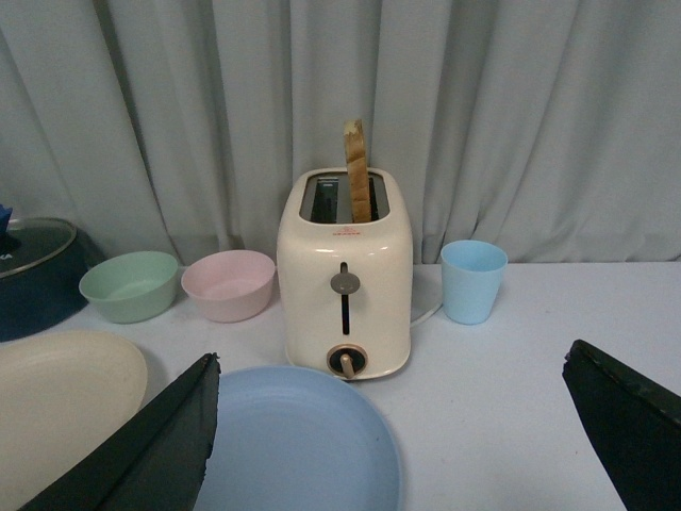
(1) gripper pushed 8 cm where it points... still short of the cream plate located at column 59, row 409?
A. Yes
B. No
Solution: A
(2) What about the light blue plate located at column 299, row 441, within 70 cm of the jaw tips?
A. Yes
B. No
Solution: A
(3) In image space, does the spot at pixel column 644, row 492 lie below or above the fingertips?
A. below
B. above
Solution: A
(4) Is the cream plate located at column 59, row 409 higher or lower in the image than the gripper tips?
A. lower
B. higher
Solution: A
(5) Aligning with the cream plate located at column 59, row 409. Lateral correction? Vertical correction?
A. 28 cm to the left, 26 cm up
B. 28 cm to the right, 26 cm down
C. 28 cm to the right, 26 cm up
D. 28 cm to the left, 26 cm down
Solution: D
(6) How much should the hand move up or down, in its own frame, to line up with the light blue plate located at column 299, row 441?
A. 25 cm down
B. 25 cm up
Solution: A
